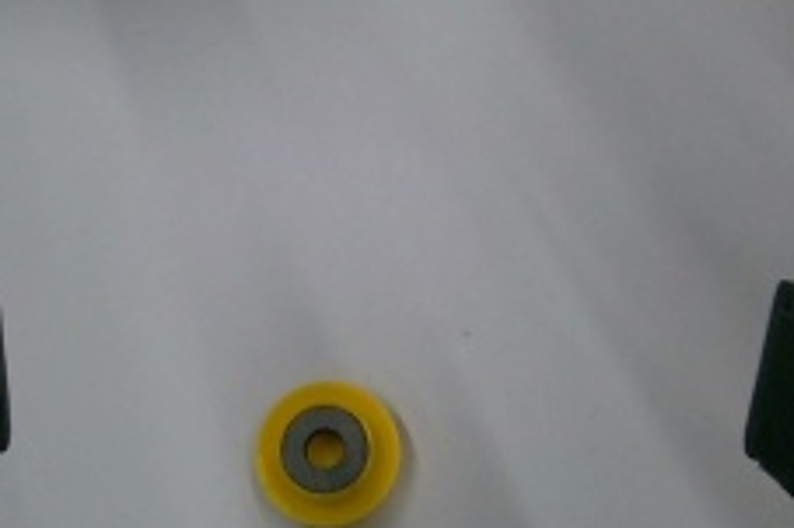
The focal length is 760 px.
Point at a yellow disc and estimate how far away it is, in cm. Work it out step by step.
Location: (341, 508)
Edge pixels: (328, 382), (328, 526)
Apparent size = 526 - 382 = 144 px
Actual size ~ 2.9 cm
Depth = focal length * actual size / apparent size = 760 * 2.9 / 144 = 15.3 cm
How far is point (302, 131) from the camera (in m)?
0.20
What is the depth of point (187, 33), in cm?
22.6
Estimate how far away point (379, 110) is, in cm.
20.2
